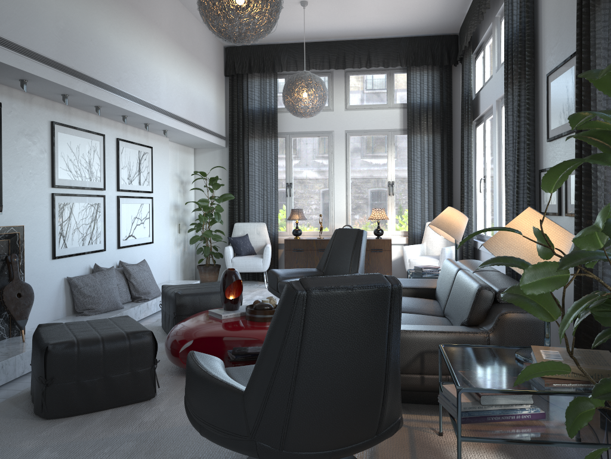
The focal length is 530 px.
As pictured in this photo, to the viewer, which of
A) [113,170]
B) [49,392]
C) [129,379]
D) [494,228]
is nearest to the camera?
[494,228]

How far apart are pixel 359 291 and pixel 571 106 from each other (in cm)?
232

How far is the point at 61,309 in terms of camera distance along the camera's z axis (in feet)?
14.0

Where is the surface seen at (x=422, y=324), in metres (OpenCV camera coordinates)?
(0.67, 0.66, 3.03)

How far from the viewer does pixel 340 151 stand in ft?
24.1

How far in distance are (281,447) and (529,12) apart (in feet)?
11.7

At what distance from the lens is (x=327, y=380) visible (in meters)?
1.62

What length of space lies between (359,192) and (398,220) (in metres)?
0.66

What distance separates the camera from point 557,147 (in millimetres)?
3499

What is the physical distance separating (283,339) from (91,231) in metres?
3.64

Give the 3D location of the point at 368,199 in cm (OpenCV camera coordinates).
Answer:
(87, -12, 732)

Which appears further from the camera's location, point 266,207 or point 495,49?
point 266,207

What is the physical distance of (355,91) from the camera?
7336 millimetres

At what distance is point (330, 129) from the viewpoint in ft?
24.2

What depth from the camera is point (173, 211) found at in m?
6.87

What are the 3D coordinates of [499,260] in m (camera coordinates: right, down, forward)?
(0.52, 0.14, 1.43)

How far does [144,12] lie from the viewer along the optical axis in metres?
4.95

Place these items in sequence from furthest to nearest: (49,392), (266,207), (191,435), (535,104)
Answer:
(266,207), (535,104), (49,392), (191,435)

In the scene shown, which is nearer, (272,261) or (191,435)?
(191,435)

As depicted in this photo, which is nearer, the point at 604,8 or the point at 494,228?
the point at 494,228

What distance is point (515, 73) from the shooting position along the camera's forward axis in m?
4.11

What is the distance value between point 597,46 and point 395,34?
4.68m

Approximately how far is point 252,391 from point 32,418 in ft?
5.17
